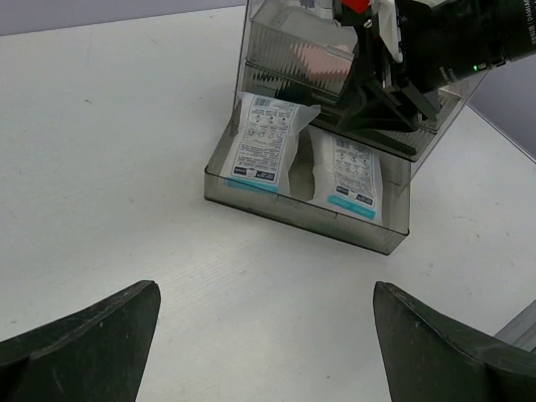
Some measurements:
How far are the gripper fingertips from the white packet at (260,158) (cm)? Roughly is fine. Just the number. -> 32
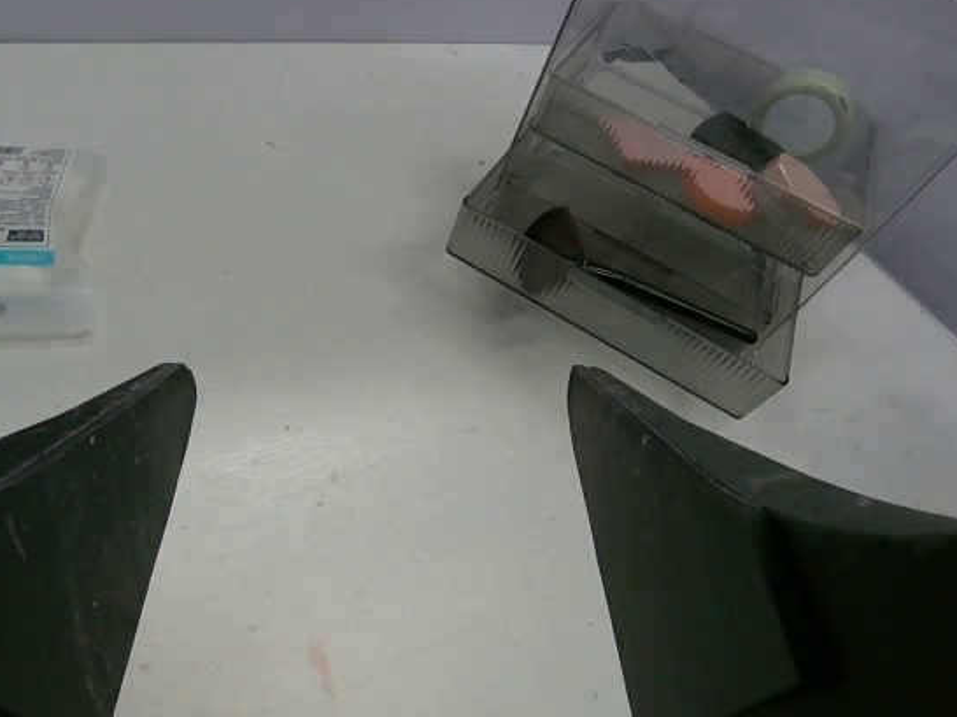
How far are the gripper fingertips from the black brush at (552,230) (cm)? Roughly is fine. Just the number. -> 39
